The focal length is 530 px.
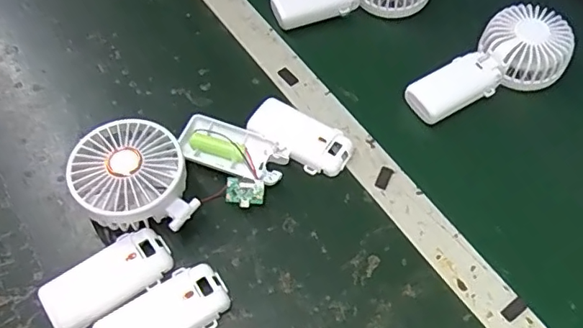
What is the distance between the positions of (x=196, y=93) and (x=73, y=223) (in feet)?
0.553

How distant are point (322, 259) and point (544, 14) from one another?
1.169 feet

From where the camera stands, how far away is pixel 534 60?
53.0cm

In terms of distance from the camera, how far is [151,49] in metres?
0.535

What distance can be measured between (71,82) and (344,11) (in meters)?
0.302

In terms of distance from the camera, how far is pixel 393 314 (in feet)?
1.309

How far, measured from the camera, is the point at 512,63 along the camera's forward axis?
531mm

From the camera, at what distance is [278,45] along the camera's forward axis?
54.8 cm

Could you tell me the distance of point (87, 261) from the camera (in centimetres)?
40.2

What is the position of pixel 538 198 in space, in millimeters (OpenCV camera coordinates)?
(302, 43, 647)

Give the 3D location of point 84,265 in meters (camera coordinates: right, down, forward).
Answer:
(-0.157, 0.077, 0.400)

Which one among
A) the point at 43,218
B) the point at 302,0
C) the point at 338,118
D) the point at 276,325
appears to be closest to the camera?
the point at 276,325

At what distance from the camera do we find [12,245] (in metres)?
0.420

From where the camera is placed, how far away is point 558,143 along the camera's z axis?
0.633 meters

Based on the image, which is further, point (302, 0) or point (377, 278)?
point (302, 0)

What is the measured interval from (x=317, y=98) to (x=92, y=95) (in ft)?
0.712

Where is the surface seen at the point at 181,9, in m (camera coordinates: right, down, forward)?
(-0.119, -0.167, 0.571)

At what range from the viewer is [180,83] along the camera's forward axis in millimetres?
519

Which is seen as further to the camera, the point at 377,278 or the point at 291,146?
the point at 291,146

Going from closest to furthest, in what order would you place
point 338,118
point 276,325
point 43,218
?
point 276,325 < point 43,218 < point 338,118

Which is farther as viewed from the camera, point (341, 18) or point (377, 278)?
point (341, 18)

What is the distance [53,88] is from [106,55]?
0.063 meters

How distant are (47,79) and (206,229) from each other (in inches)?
9.09
